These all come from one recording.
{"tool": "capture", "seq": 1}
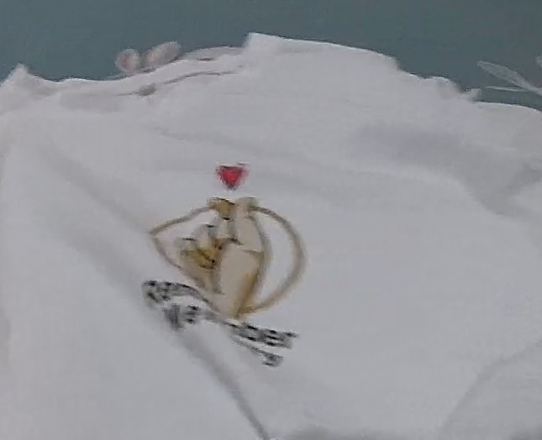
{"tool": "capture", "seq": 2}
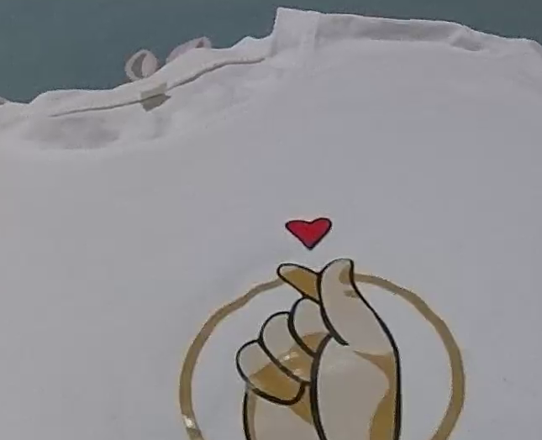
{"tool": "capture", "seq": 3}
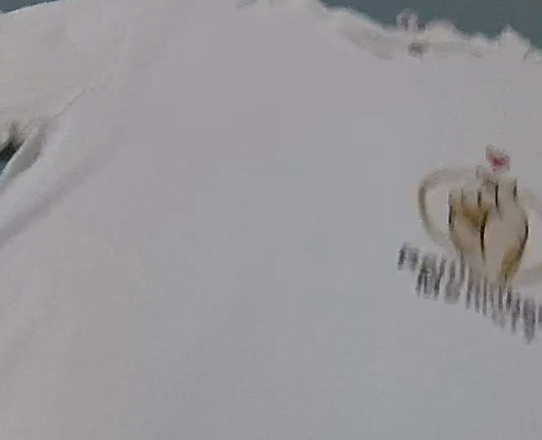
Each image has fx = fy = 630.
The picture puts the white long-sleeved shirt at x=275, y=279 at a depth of 24.6 cm.
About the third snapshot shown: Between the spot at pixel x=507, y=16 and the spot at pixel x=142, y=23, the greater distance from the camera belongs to the spot at pixel x=507, y=16.
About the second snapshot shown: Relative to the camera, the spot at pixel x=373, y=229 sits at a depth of 20.9 cm.
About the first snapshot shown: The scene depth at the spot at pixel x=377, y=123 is 40.4 cm.
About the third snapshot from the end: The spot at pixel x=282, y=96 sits 42.5 cm from the camera.
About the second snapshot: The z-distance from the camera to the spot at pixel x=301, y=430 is 14.7 cm.
